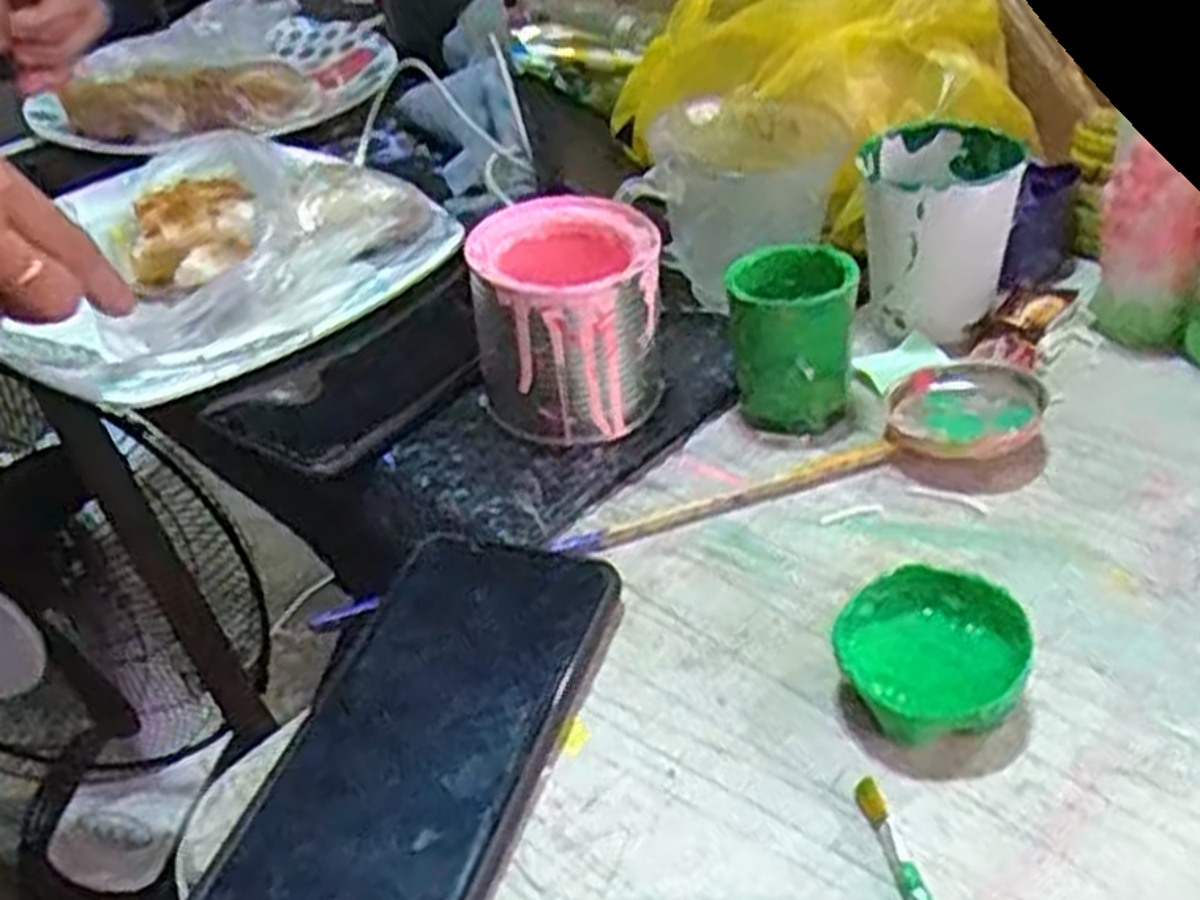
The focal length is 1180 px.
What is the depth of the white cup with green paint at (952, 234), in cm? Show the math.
Opposite edges: (948, 121), (948, 348)
Actual size: about 9.8 cm
Size in the image = 348 - 121 = 227 px
Distance from the camera = focal length * actual size / size in the image = 1180 * 9.8 / 227 = 50.9 cm
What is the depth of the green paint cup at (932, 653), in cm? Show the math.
Opposite edges: (832, 650), (1034, 650)
Actual size: about 6.0 cm
Size in the image = 1034 - 832 = 202 px
Distance from the camera = focal length * actual size / size in the image = 1180 * 6.0 / 202 = 35.0 cm
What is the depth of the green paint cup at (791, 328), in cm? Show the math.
Opposite edges: (791, 244), (792, 435)
Actual size: about 7.6 cm
Size in the image = sqrt((792 - 791)^2 + (435 - 244)^2) = 191 px
Distance from the camera = focal length * actual size / size in the image = 1180 * 7.6 / 191 = 47.0 cm
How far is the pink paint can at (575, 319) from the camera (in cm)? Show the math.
Opposite edges: (564, 194), (563, 446)
Actual size: about 9.9 cm
Size in the image = sqrt((564 - 563)^2 + (446 - 194)^2) = 252 px
Distance from the camera = focal length * actual size / size in the image = 1180 * 9.9 / 252 = 46.4 cm
